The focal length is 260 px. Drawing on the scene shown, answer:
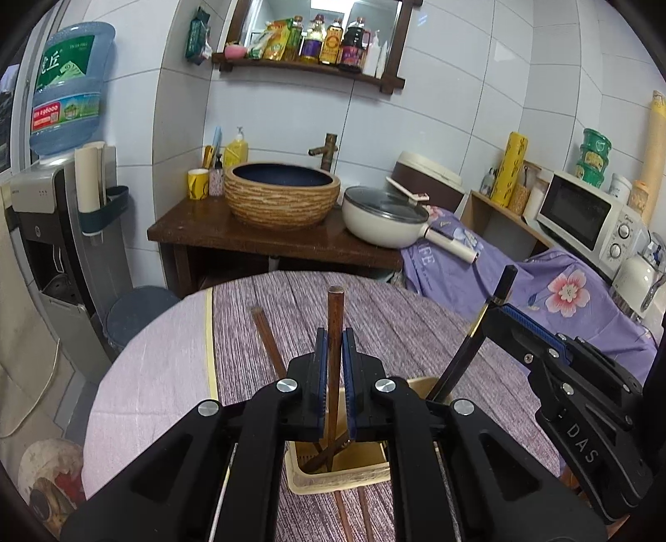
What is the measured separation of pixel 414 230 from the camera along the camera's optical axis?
71.7 centimetres

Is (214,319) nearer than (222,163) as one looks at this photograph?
Yes

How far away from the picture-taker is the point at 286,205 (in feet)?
2.18

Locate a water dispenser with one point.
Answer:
[54, 217]

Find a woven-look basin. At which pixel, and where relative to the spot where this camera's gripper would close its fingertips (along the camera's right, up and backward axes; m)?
(283, 196), offset (-0.129, 0.225, -0.516)

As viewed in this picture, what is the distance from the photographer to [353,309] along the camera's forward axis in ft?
1.67

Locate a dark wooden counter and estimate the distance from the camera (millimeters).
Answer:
(250,234), 696 millimeters

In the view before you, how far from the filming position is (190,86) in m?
0.62

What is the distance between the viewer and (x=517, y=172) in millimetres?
876

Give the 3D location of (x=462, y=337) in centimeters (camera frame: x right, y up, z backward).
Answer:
(27.9, -14.6, -48.8)

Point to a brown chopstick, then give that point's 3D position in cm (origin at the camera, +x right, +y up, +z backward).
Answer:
(334, 317), at (0.1, -2.2, -11.6)

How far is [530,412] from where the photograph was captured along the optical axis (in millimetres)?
322

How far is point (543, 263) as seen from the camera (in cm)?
64.1

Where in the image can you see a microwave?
[591, 217]

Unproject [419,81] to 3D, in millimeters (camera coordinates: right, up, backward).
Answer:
(366, 793, -829)

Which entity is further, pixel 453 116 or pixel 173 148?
pixel 453 116

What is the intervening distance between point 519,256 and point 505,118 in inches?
27.65

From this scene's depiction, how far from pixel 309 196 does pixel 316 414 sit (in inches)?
25.77

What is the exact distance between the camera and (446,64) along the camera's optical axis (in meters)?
0.77

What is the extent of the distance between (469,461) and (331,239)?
72.8 centimetres

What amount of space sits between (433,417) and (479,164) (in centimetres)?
132.7

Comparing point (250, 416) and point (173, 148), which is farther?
point (173, 148)
